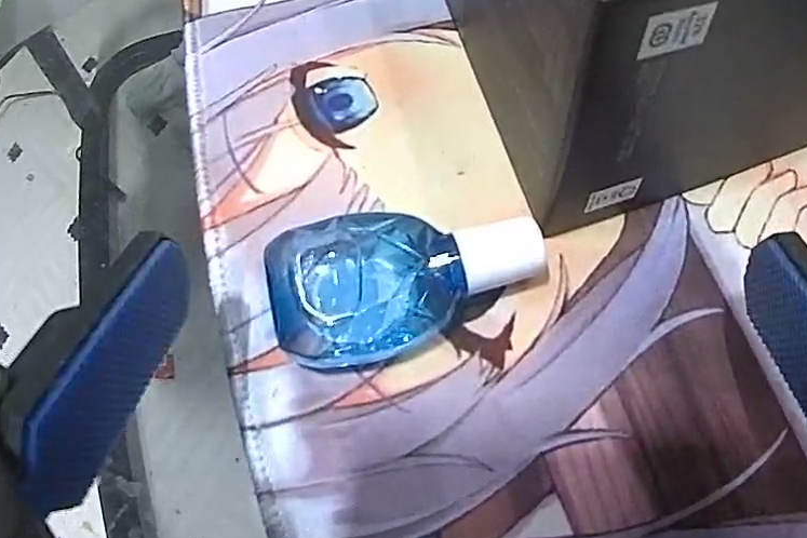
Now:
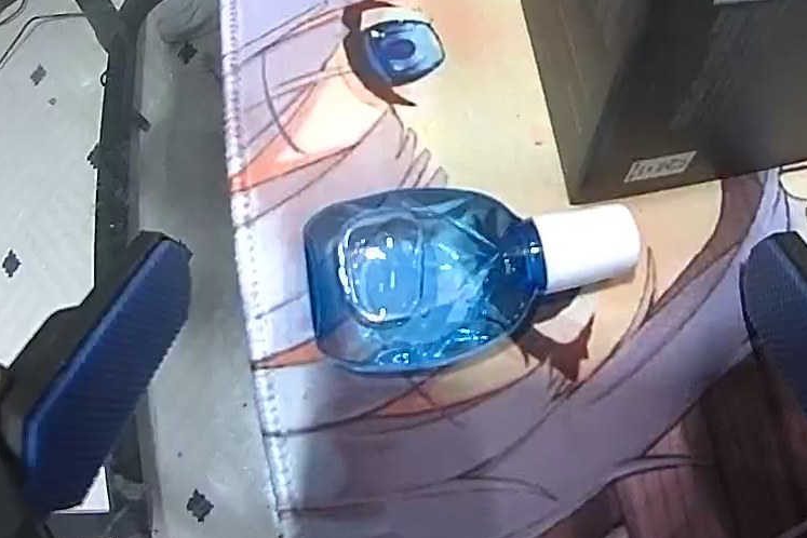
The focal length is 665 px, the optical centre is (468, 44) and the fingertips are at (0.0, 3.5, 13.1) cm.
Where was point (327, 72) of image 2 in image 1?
[279, 125]
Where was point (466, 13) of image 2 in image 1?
[395, 68]
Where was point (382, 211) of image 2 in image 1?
[327, 234]
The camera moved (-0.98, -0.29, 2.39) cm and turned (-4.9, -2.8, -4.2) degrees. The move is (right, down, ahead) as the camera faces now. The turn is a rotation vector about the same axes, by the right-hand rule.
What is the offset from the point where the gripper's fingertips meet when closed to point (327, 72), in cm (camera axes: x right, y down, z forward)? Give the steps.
Match in image 1: (279, 125)
Lens distortion: too large to triangulate
Estimated depth: about 14.1 cm
Right of the camera = (x - centre x) * depth / focal length = (327 - 468) * 14.1 / 665 = -3.0 cm
Down from the camera = (y - centre y) * depth / focal length = (72 - 44) * 14.1 / 665 = 0.6 cm
From the fingertips = (right, down, depth) - fingertips = (-3.0, 0.6, 14.1) - (0.0, 3.5, 13.1) = (-3.0, -2.9, 1.0) cm
Between the fingers? no
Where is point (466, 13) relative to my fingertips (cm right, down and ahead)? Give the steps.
Match in image 1: (395, 68)
Lens distortion: small
Corrected for the turn = (395, 68) rotated by (4.9, 2.8, 4.2) degrees = (428, 7)
Parallax in x = 428 - 466 = -38 px
Pixels from centre = 428 - 468 = -40 px
Depth = (focal length * move right - pixels from centre * move ahead) / parallax = (665 * (-0.98) - (-40) * 2.39) / (-38) = (-651.7 - (-95.6)) / (-38) = -556.1 / (-38) = 14.6 cm
Right of the camera = (x - centre x) * depth / focal length = (466 - 468) * 14.6 / 665 = 0.0 cm
Down from the camera = (y - centre y) * depth / focal length = (13 - 44) * 14.6 / 665 = -0.7 cm
From the fingertips = (right, down, depth) - fingertips = (0.0, -0.7, 14.6) - (0.0, 3.5, 13.1) = (0.0, -4.2, 1.5) cm
Between the fingers? no
